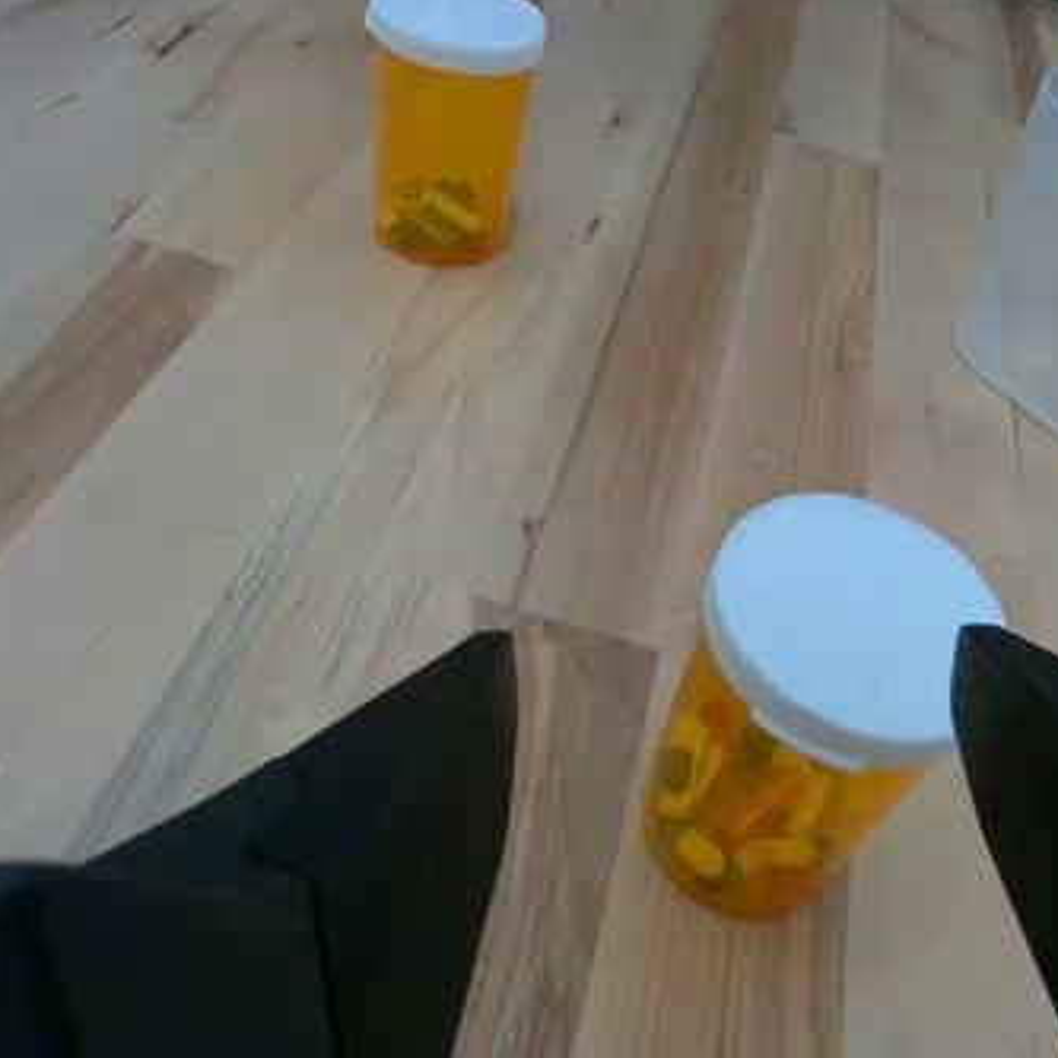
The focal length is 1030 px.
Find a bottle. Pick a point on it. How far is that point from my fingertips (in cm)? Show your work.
Where the fingertips would meet: at (748, 676), depth ≈ 11.0 cm
Bottle: at (802, 703), depth ≈ 14.1 cm
Ahead = object depth - fingertip depth = 14.1 - 11.0 = 3.1 cm
Right of the fingertips ≈ 1.0 cm
Down from the fingertips ≈ 0.9 cm
Total distance = √(ahead² + right² + down²) = √(3.1² + 1.0² + 0.9²) = 3.4 cm
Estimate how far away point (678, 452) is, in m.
0.270
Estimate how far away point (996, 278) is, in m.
0.304
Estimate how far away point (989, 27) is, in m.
0.563
